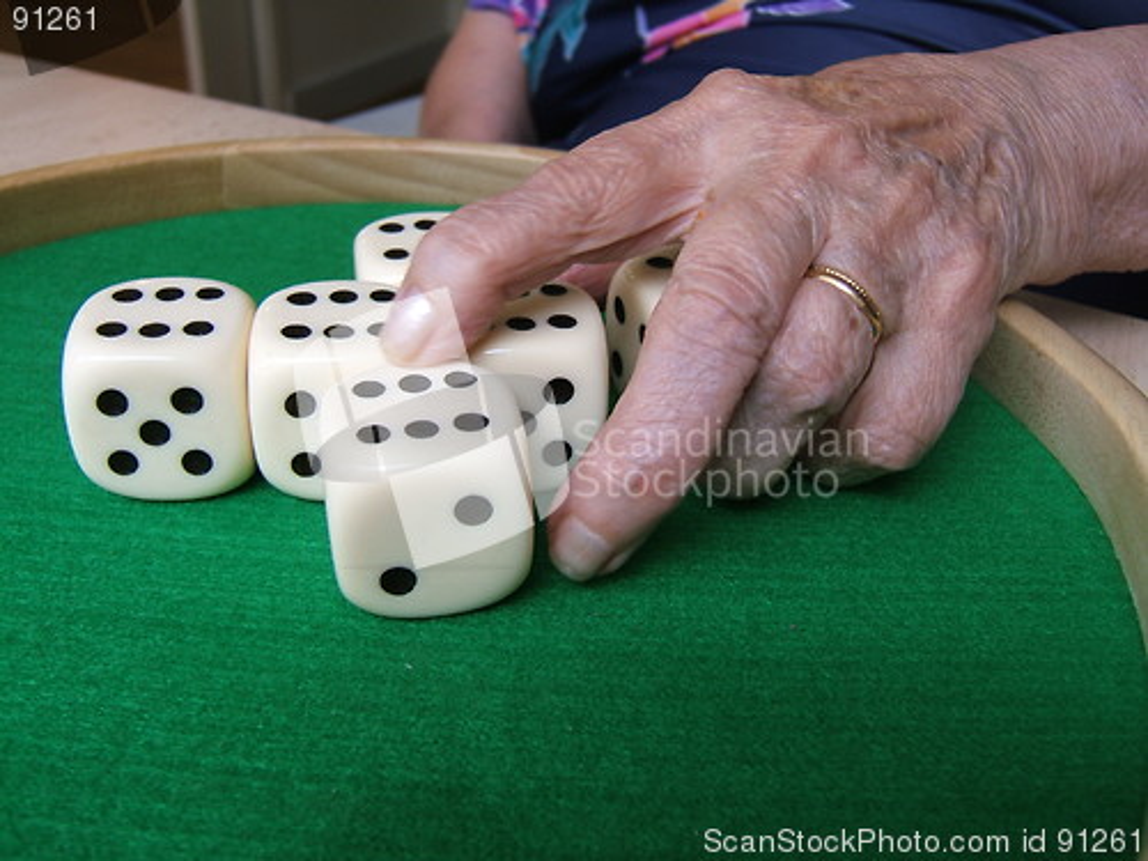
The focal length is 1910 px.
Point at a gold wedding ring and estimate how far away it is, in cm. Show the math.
Pixel: (850, 292)
Opposite edges: (813, 265), (882, 324)
Size in the image = √((882 − 813)² + (324 − 265)²) = 91 px
True size ≈ 1.8 cm
Distance from the camera = focal length × true size / size in the image = 1910 × 1.8 / 91 = 37.8 cm
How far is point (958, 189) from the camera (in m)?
0.393
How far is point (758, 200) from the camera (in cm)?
37.1
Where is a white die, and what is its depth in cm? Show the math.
Pixel: (425, 492)
Opposite edges: (416, 373), (437, 614)
Size in the image = √((437 − 416)² + (614 − 373)²) = 242 px
True size ≈ 4.4 cm
Distance from the camera = focal length × true size / size in the image = 1910 × 4.4 / 242 = 34.7 cm
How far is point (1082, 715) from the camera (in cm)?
33.1
